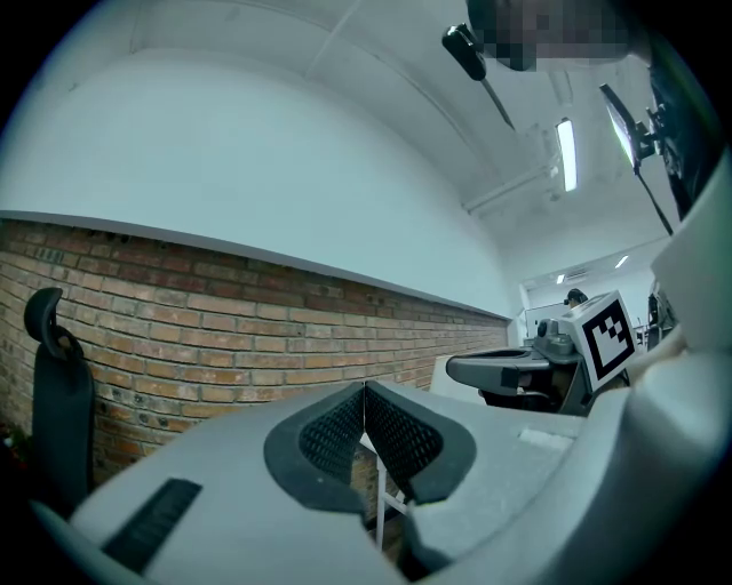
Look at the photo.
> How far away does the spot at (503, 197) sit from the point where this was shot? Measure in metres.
1.70 m
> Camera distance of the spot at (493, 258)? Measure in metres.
2.39 m
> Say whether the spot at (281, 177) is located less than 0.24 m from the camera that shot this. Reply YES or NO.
NO
